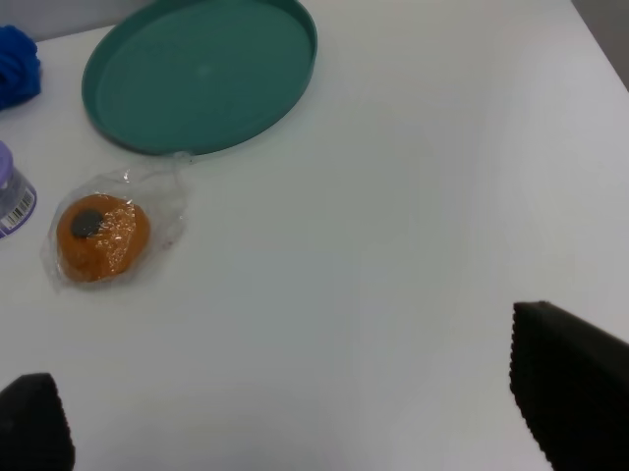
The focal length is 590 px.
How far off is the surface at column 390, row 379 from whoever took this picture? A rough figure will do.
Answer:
0.35 meters
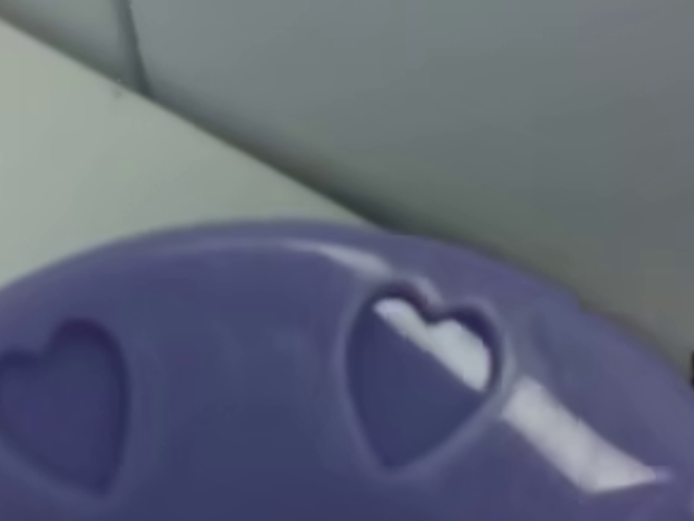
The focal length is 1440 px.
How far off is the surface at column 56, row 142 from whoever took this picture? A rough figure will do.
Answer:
0.24 meters
